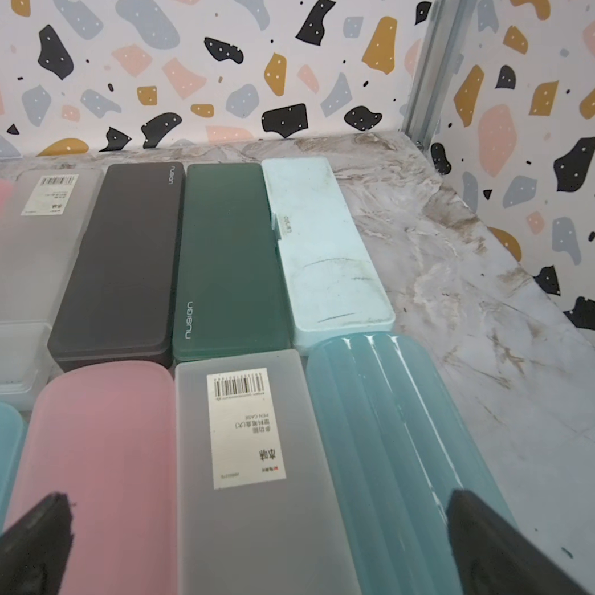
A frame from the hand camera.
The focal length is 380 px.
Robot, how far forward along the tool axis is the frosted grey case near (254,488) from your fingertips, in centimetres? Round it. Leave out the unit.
6
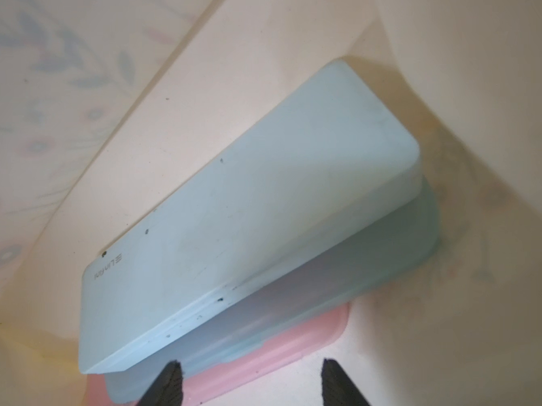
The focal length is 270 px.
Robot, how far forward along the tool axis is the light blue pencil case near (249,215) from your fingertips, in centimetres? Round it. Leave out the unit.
6
